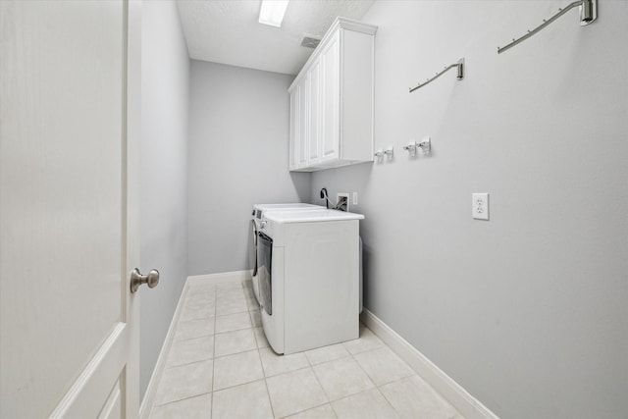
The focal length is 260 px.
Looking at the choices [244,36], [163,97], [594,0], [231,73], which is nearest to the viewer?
[594,0]

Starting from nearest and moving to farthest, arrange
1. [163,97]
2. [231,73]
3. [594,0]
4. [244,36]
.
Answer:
[594,0]
[163,97]
[244,36]
[231,73]

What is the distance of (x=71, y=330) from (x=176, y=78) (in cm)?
233

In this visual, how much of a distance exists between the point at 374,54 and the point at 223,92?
199 centimetres

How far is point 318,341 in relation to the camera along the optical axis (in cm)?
190

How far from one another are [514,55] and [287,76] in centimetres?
294

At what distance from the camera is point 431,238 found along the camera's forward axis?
156cm

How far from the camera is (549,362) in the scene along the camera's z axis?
3.29ft

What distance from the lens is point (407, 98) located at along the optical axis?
1.74 meters

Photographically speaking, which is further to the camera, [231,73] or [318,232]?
[231,73]

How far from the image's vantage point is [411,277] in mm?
1725

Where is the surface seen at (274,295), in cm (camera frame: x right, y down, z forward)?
(-28, 61, 180)

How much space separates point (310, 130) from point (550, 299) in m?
2.29

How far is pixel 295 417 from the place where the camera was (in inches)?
51.6

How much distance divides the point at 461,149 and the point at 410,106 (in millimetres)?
537

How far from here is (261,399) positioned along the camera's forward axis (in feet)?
4.65

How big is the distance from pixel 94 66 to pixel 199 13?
7.91ft

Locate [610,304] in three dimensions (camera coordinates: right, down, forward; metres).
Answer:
(0.97, 0.31, 0.84)

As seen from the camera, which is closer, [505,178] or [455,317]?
[505,178]

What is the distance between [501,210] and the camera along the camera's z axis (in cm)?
116

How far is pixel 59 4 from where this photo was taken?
0.37m

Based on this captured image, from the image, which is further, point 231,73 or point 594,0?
point 231,73

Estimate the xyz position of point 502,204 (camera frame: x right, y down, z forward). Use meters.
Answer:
(0.85, -0.02, 1.16)
